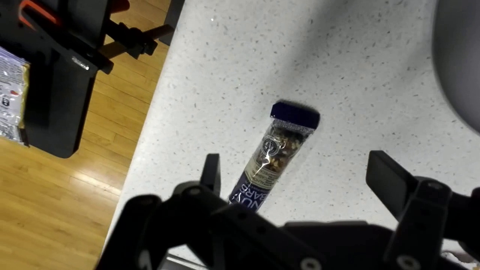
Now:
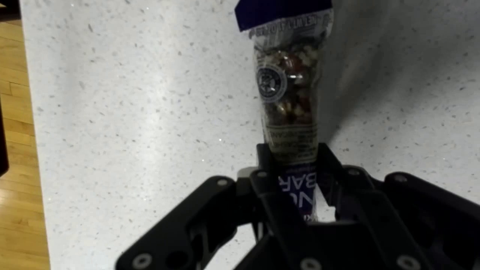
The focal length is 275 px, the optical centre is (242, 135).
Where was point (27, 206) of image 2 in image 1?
[29, 156]
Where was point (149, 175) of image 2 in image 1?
hidden
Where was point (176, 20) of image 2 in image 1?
[241, 116]
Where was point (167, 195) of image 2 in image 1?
hidden
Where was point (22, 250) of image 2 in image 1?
[15, 194]
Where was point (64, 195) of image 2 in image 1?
[131, 192]
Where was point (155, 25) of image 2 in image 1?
[227, 115]
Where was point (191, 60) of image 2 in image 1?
[242, 137]
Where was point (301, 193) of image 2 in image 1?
moved
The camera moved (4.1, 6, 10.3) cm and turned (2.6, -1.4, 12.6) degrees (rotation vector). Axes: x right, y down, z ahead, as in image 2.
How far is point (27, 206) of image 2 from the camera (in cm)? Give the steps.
Same point in image 1: (29, 156)
Lens distortion: small
Corrected for the turn = (29, 156) rotated by (-2.6, 1.4, -12.6) degrees = (49, 213)
Shift in x = 49 − 27 = 22 px
Pixels from centre = 49 − 242 = -193 px
Depth = (focal length × move right − pixels from centre × move ahead) / shift = (275 × 4.1 − (-193) × 10.3) / 22 = (1127.5 − (-1987.9)) / 22 = 3115.4 / 22 = 141.6 cm
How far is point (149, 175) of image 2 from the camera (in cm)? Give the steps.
Same point in image 1: hidden, so can't triangulate
Estimated depth ≈ 21.3 cm
